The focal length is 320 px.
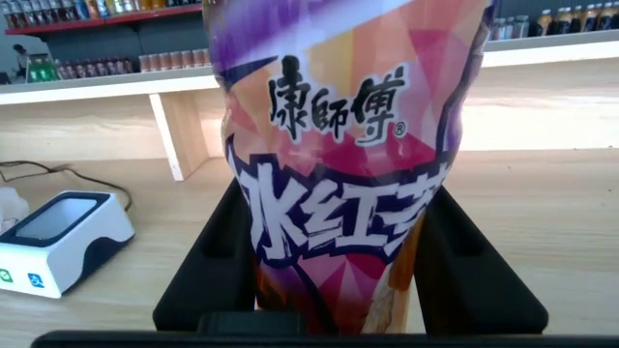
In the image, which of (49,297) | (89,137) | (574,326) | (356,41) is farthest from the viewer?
(89,137)

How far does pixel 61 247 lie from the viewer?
326 millimetres

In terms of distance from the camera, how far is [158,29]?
6.742ft

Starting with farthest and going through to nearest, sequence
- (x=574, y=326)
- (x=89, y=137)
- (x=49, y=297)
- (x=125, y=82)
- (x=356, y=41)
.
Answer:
(x=89, y=137) → (x=125, y=82) → (x=49, y=297) → (x=574, y=326) → (x=356, y=41)

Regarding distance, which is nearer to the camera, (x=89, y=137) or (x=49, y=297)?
(x=49, y=297)

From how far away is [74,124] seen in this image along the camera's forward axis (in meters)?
0.67

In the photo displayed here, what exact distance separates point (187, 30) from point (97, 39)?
66.2cm

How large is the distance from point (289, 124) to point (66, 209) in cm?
43.3

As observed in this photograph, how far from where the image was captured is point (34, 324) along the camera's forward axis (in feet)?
1.02

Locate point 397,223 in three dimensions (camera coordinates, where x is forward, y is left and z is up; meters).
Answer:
(0.071, -0.019, -0.011)

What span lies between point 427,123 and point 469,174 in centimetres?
47.1

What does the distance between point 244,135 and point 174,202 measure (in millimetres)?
477

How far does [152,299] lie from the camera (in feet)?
1.06

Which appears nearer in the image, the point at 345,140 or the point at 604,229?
the point at 345,140

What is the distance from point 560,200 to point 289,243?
46.3 cm

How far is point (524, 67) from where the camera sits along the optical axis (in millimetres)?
475

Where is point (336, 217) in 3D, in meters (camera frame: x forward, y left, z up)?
(0.069, -0.005, -0.009)

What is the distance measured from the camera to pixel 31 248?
32.1 centimetres

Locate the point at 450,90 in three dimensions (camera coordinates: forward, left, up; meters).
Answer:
(0.060, -0.026, 0.016)

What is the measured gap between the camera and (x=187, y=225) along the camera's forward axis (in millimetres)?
434

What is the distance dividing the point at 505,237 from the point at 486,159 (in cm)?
20.0

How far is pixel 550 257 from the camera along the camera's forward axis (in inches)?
12.74

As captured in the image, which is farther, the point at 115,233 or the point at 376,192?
the point at 115,233
